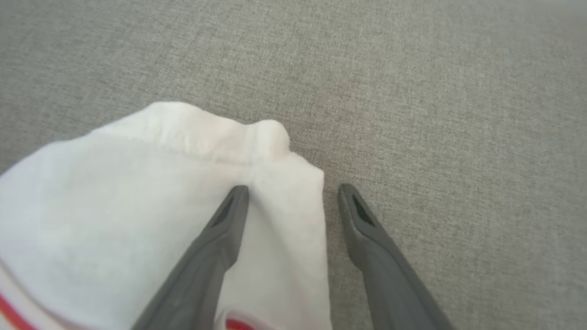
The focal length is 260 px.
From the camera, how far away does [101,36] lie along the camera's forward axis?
12.5cm

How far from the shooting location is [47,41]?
0.415 ft

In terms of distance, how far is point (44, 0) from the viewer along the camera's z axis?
13.7 cm

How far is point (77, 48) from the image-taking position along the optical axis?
0.403 ft

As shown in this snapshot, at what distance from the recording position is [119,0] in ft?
0.43

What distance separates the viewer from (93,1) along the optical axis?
13.4 centimetres

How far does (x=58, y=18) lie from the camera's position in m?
0.13
